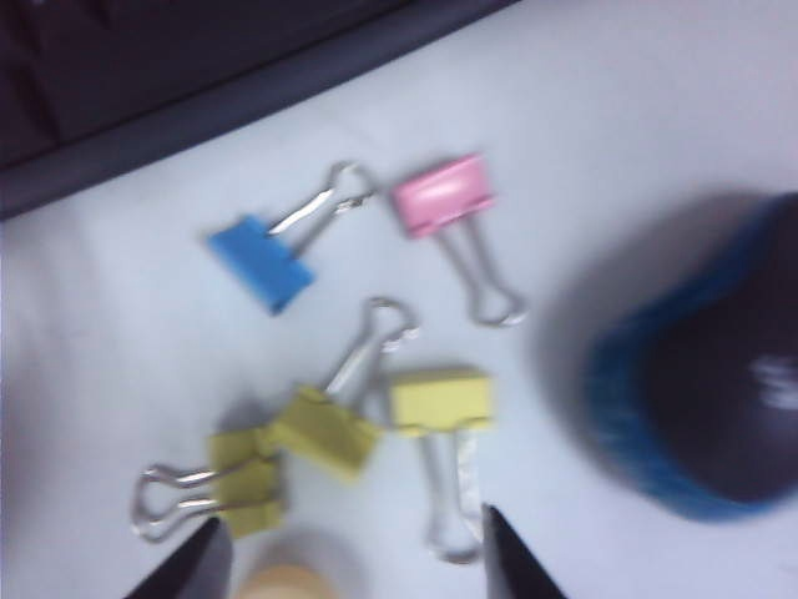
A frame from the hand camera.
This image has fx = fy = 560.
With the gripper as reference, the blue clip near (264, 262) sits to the left.
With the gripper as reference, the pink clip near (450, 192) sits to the right.
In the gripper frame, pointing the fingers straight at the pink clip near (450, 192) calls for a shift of 2.0 cm right and 2.8 cm up.
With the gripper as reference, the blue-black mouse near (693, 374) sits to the right.
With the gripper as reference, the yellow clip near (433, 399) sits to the right.
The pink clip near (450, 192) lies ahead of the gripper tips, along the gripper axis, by 9.0 cm.
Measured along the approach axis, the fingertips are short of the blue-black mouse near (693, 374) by 3.9 cm.
